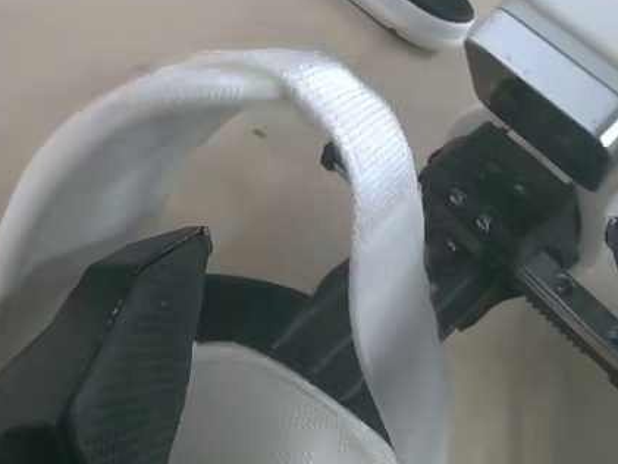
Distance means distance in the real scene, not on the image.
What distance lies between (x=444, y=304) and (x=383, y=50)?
10.24 inches

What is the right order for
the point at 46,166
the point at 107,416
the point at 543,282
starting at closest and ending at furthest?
the point at 107,416 → the point at 46,166 → the point at 543,282

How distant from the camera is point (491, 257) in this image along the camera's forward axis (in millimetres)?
158

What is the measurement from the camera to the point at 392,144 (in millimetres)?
92

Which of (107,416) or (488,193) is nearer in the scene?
(107,416)

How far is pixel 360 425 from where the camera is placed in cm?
11.9

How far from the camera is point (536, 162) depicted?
161 millimetres

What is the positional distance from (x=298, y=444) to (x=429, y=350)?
0.030 m

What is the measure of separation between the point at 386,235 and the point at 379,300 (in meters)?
0.010

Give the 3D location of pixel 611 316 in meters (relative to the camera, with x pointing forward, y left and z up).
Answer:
(0.149, -0.082, -0.023)

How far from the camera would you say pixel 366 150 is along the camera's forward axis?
0.087 metres

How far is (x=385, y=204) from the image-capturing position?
0.292ft

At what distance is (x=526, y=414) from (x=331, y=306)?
0.135 meters

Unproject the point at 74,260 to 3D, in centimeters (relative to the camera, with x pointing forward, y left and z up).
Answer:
(9.9, 3.9, -0.5)

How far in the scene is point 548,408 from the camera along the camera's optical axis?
245 mm

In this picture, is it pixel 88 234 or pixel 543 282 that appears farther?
pixel 543 282

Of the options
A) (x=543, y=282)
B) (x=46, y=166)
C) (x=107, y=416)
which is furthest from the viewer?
(x=543, y=282)

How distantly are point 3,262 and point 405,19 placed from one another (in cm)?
33.5

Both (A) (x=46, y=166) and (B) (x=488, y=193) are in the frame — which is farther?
(B) (x=488, y=193)

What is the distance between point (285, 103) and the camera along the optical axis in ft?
0.274

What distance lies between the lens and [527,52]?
0.112 metres

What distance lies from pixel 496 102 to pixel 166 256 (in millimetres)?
97

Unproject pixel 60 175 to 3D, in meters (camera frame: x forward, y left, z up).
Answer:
(0.089, 0.037, 0.008)
